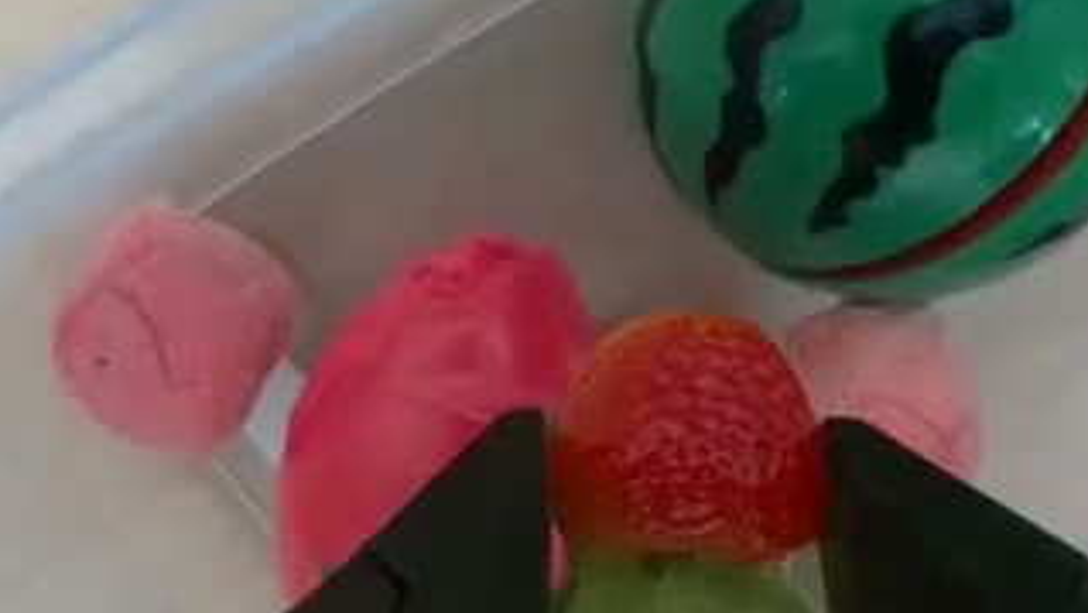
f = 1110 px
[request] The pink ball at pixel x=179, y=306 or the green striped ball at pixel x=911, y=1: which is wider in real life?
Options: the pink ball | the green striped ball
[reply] the green striped ball
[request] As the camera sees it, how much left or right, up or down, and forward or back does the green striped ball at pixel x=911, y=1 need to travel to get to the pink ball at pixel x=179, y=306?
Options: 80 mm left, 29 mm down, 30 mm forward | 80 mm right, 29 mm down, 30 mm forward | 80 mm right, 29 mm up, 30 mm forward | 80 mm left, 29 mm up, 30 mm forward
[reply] 80 mm left, 29 mm down, 30 mm forward
